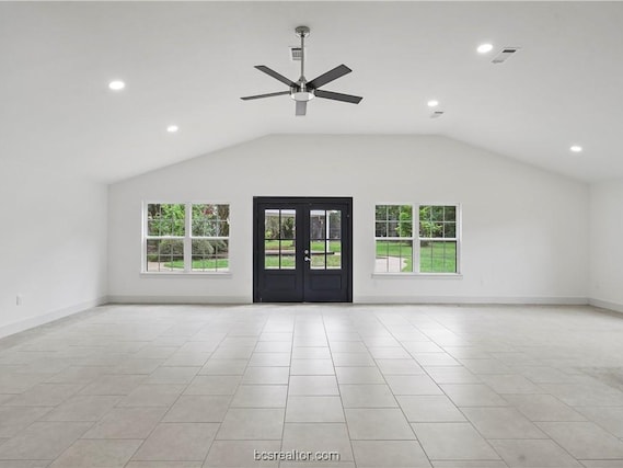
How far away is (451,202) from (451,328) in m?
2.92

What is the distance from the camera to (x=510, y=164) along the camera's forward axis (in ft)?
25.5

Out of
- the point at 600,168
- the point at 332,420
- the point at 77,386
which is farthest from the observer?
the point at 600,168

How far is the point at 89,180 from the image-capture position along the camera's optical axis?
6838 mm

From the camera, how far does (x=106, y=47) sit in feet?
11.2

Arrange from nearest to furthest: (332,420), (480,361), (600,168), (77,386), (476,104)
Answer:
(332,420)
(77,386)
(480,361)
(476,104)
(600,168)

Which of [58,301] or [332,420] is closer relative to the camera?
[332,420]

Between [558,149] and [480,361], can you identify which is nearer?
[480,361]

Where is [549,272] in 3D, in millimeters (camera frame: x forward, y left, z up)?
(7742, -4439, -717)

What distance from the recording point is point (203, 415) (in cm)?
286

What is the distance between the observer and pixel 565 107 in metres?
5.20

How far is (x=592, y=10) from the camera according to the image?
3311 millimetres

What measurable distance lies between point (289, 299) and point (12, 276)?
4368 mm

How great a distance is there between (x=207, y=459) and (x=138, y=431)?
2.07 feet

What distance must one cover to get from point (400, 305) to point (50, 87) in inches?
244

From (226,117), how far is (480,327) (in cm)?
476

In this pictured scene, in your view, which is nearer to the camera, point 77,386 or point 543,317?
point 77,386

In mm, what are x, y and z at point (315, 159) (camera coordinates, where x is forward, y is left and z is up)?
(7680, -77, 1413)

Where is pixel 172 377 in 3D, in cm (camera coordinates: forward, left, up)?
(364, 127, -131)

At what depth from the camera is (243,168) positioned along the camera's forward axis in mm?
7609

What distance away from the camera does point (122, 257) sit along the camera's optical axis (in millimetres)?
7485

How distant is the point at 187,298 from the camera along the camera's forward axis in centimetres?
753

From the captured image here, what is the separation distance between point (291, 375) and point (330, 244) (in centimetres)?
421
